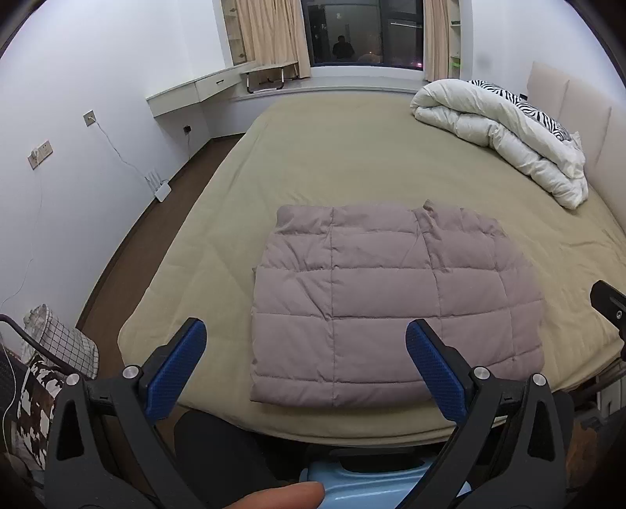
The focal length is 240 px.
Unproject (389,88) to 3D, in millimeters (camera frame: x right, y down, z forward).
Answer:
(743, -1482, 1729)

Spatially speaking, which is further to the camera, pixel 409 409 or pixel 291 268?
pixel 291 268

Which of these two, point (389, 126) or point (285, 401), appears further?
point (389, 126)

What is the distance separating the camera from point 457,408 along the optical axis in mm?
61

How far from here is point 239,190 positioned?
0.589m

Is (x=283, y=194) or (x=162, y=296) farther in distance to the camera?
(x=283, y=194)

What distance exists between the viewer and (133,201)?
4.342 ft

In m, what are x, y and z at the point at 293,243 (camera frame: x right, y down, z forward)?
(-0.024, -0.015, 0.405)

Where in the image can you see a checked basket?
[63,340]

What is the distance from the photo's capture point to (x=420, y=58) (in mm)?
2016

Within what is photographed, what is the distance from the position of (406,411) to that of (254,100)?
7.770 ft

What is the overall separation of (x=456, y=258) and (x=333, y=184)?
1.093 ft

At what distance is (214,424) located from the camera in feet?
0.785

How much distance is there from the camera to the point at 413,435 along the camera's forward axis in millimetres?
199

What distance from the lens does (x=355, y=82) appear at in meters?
1.900

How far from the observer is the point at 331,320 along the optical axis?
1.013 feet

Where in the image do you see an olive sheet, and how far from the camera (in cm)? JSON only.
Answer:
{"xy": [352, 156], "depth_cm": 66.1}

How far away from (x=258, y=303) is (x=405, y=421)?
254mm

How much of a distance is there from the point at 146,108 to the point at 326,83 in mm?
1590
